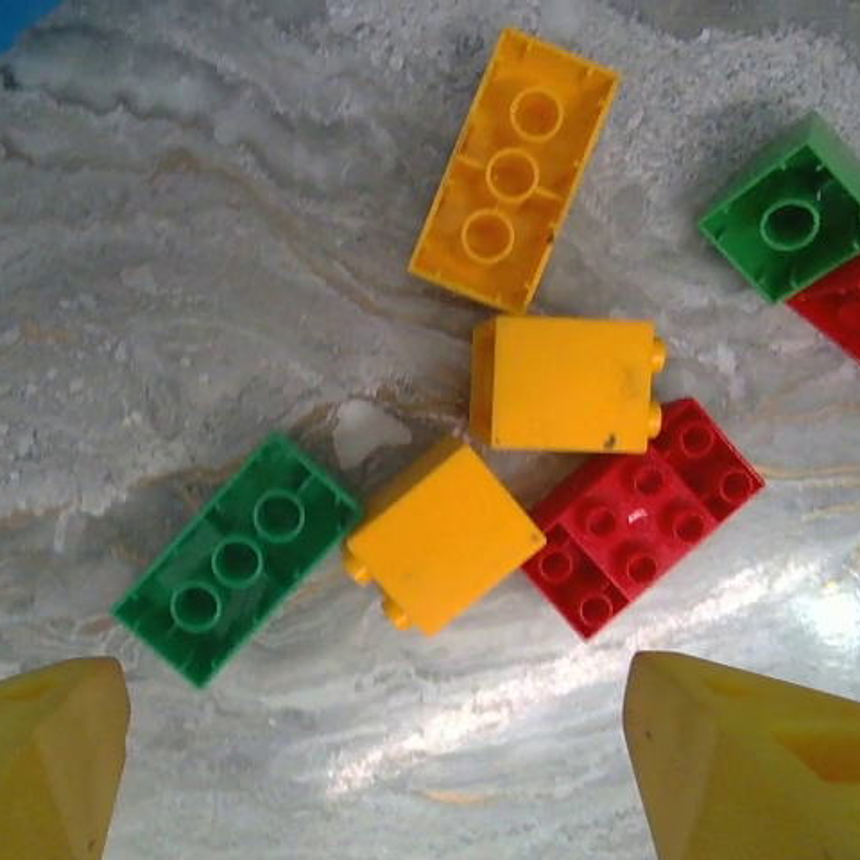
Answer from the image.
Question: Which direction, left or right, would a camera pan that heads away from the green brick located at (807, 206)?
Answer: Left.

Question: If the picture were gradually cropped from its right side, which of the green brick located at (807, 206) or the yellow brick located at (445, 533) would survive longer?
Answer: The yellow brick.

